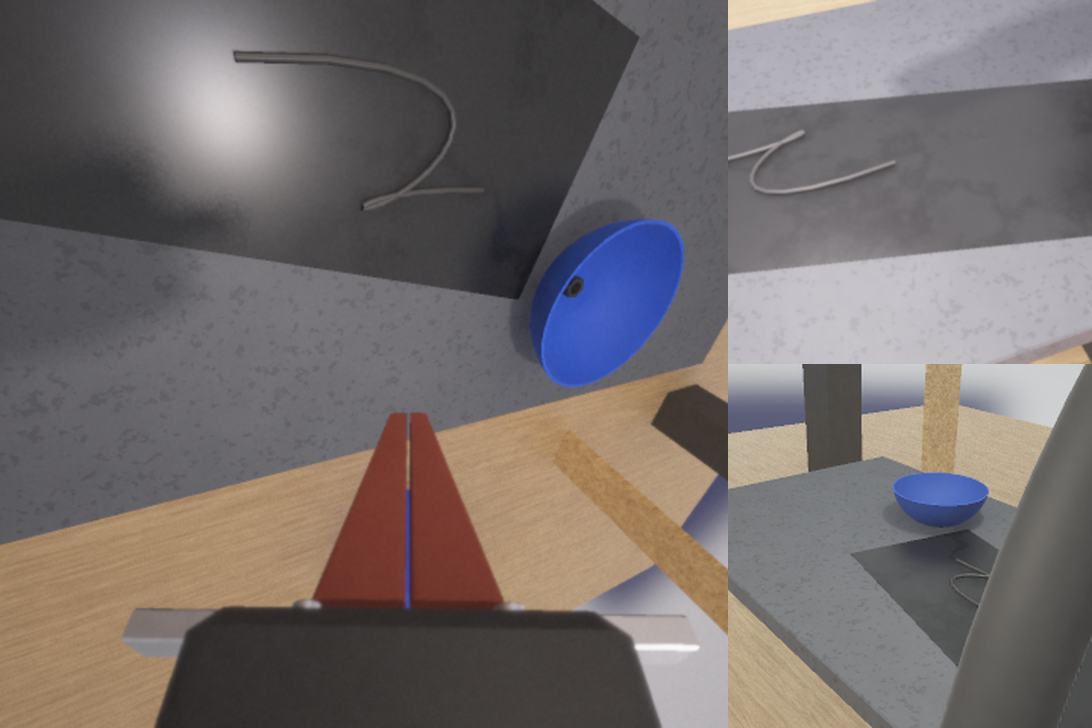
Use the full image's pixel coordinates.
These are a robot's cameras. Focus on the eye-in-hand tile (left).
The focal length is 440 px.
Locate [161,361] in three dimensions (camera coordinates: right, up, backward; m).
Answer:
(-0.135, 0.002, -0.312)

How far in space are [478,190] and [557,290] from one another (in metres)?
0.102

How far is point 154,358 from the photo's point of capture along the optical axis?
30.9 centimetres

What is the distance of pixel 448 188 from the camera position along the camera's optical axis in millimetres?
318

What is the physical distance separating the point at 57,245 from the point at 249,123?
0.123 metres

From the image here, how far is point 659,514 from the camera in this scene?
6.642 ft

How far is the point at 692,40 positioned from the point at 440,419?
0.388m

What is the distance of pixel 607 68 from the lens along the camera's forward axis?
1.046 ft

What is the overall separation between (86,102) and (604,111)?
351mm

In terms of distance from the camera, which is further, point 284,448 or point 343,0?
point 284,448

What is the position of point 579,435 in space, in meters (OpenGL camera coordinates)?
(1.318, -0.437, -2.592)

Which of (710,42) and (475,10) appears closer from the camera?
(475,10)

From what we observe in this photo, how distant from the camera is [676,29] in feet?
1.059

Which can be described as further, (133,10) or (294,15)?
(294,15)

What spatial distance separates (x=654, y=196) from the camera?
0.410m

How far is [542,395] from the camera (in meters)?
0.514

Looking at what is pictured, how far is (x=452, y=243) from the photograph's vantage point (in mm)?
350
